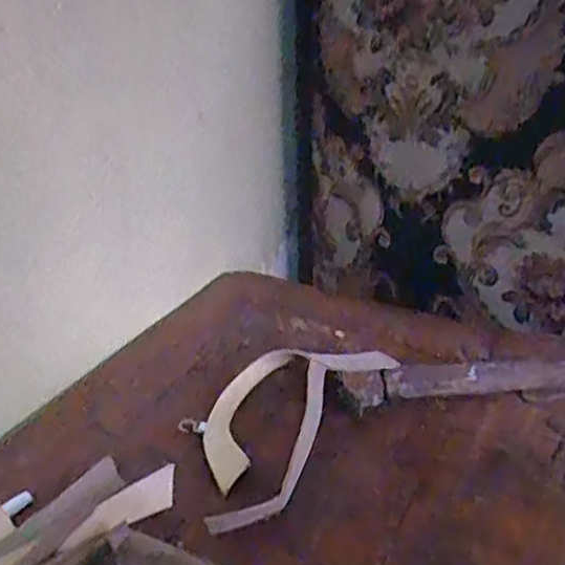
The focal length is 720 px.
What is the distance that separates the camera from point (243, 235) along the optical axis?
2.832 feet

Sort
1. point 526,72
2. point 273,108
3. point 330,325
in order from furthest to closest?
1. point 273,108
2. point 330,325
3. point 526,72

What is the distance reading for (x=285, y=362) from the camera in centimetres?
55.5

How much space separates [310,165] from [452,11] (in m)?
0.251

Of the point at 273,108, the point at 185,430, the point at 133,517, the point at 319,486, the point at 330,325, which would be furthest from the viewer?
the point at 273,108

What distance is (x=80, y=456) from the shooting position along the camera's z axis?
50.0 centimetres

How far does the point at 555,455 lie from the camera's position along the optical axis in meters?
0.496

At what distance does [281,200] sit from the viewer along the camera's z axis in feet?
2.794

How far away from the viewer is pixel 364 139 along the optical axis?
709 millimetres

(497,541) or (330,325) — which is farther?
(330,325)

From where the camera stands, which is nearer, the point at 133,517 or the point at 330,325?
the point at 133,517

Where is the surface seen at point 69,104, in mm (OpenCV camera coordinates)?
(-159, -133, 535)

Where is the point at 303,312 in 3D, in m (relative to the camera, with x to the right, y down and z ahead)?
(0.019, 0.028, 0.662)

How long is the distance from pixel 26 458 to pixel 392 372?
274 mm

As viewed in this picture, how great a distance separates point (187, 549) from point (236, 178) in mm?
527

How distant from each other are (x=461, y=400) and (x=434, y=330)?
10.0cm

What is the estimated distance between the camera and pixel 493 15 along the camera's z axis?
1.974ft

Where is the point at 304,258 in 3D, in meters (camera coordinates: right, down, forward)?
(0.027, -0.029, 0.870)

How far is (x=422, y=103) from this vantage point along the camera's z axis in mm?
645

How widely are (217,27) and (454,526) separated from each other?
0.599 metres

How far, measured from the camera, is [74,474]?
1.604 feet

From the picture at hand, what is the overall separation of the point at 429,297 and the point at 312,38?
11.21 inches

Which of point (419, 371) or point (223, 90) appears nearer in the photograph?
point (419, 371)
